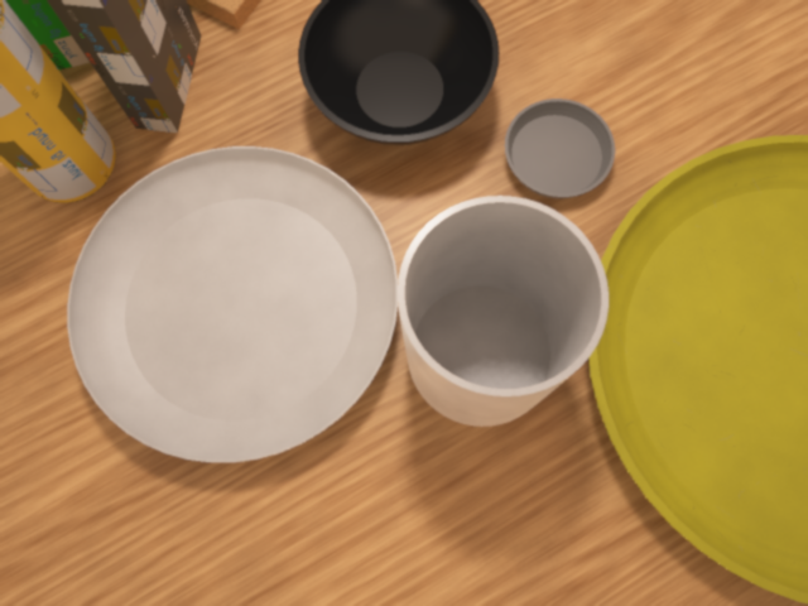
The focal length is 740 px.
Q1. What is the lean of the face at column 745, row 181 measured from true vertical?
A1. 62°

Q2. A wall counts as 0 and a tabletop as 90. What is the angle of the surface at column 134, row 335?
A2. 90°

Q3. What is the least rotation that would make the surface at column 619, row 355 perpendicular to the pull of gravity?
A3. 25°

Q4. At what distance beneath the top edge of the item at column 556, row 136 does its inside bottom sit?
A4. 0.9 centimeters

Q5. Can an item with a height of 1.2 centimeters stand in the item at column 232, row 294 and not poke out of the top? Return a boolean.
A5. true

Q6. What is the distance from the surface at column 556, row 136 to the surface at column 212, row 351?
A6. 22.9 centimeters

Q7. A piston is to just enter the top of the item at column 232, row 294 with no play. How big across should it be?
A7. 16.9 centimeters

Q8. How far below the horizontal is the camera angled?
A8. 73°

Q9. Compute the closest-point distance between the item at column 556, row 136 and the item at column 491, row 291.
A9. 5.5 centimeters

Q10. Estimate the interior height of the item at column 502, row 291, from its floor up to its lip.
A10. 10.2 centimeters

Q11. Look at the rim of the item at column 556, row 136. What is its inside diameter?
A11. 5.8 centimeters

